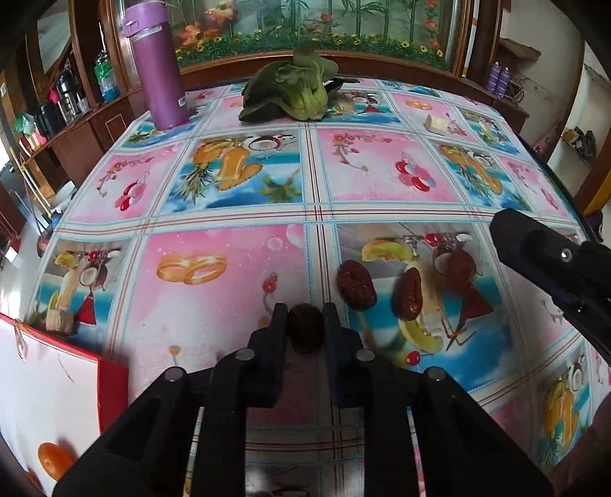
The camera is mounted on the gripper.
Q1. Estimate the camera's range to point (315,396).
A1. 0.103m

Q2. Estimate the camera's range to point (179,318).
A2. 0.126m

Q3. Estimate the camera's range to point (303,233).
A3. 0.160m

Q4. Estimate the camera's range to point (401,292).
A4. 0.124m

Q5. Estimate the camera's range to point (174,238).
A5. 0.160m

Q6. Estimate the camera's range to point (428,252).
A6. 0.151m

